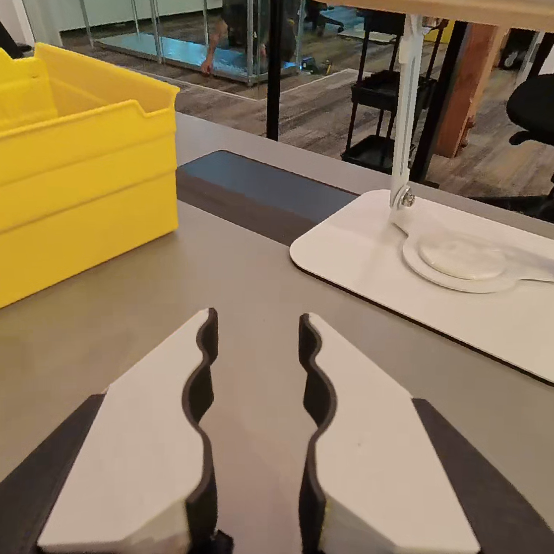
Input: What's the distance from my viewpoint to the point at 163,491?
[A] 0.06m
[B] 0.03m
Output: [A]
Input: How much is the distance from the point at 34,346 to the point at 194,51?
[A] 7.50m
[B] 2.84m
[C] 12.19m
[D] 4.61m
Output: [D]
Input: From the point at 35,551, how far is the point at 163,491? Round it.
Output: 0.02m.
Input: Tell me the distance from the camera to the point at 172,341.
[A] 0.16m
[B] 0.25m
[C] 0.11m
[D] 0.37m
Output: [C]
